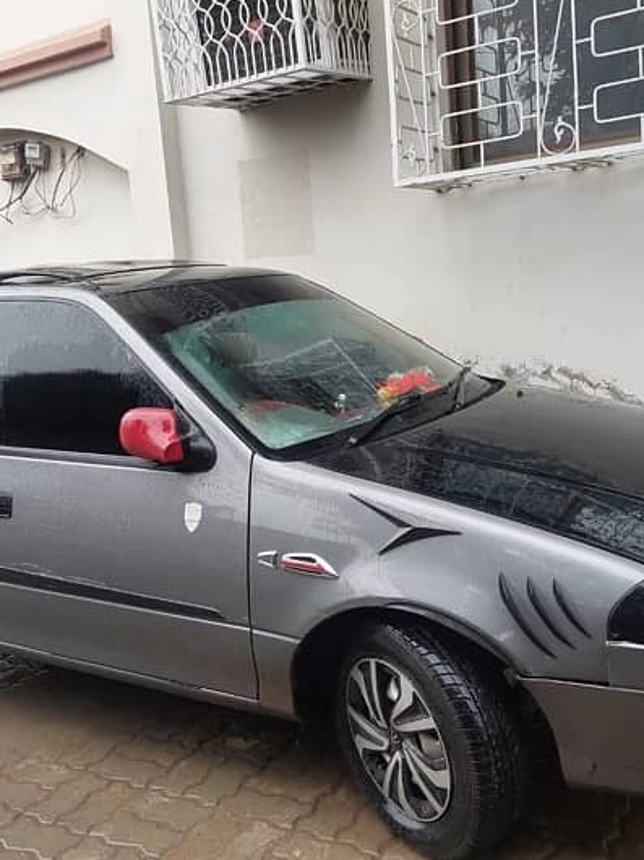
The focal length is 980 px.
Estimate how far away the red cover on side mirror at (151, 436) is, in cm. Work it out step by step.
Endpoints: (118, 436), (184, 436)
Real span ≈ 20.5 cm
Span in the image = 184 - 118 = 66 px
Distance from the camera = focal length × real span / span in the image = 980 × 20.5 / 66 = 304.4 cm
